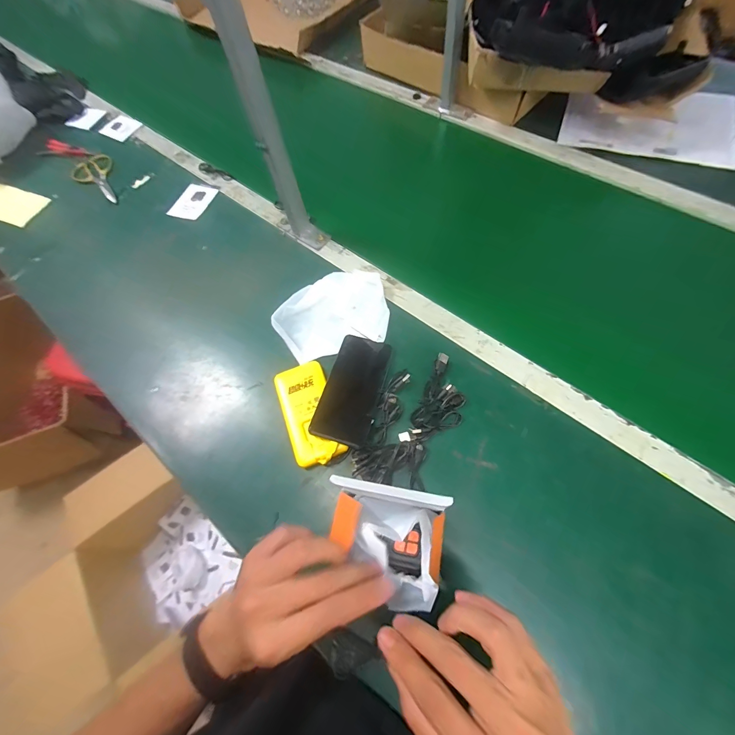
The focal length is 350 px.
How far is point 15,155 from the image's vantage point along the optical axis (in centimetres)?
76.4

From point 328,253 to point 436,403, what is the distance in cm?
31.9

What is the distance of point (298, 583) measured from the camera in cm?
25.1

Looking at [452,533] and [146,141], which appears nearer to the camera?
[452,533]

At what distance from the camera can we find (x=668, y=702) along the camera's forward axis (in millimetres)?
316

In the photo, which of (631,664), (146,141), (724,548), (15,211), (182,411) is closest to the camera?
(631,664)

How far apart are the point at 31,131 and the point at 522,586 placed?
4.115ft

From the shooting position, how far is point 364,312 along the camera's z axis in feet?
1.725

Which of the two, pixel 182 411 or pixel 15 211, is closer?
pixel 182 411

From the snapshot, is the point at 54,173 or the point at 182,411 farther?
the point at 54,173

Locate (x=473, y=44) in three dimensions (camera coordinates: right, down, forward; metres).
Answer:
(0.180, -0.550, 0.591)

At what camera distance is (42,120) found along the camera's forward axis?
775 mm

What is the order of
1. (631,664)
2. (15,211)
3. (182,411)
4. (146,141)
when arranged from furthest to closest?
(146,141) > (15,211) > (182,411) > (631,664)

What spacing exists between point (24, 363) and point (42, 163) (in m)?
0.843

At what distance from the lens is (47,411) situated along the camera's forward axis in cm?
119.4

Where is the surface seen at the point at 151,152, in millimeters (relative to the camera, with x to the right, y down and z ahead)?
(-451, -449, 726)

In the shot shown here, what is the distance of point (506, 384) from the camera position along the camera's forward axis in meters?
0.467

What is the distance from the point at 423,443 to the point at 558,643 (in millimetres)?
236

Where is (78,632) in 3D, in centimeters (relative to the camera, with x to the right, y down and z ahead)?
(-97.7, 89.4, 117.3)

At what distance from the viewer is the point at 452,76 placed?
664mm

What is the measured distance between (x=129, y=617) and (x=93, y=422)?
1.871 feet

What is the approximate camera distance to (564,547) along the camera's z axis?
1.242 ft

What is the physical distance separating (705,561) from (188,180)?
3.160 feet
